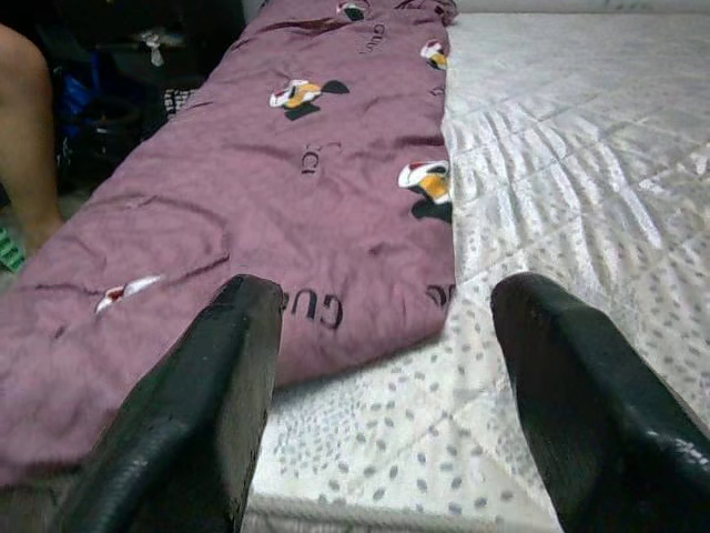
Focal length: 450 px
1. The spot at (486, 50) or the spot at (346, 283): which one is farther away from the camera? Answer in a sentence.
My answer is the spot at (486, 50).
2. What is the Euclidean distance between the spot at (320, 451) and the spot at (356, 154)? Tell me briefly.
roughly 0.370 m
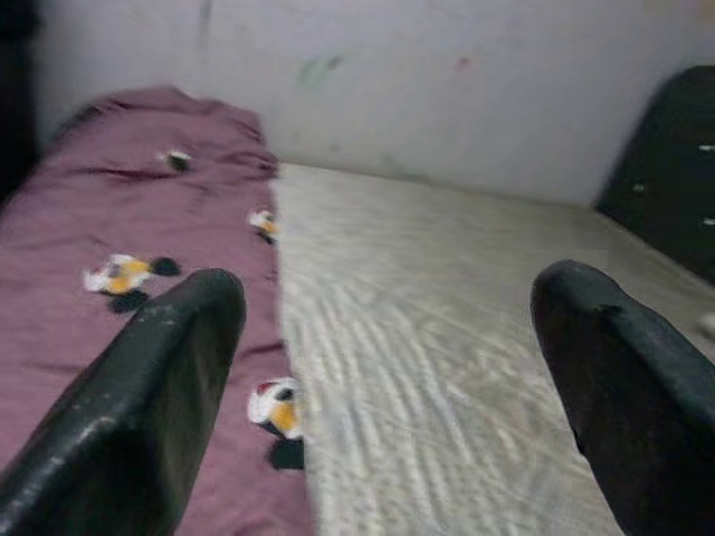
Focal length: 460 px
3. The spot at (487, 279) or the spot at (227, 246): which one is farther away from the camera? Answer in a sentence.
My answer is the spot at (487, 279).
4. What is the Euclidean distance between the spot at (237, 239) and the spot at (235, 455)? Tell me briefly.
roughly 0.457 m
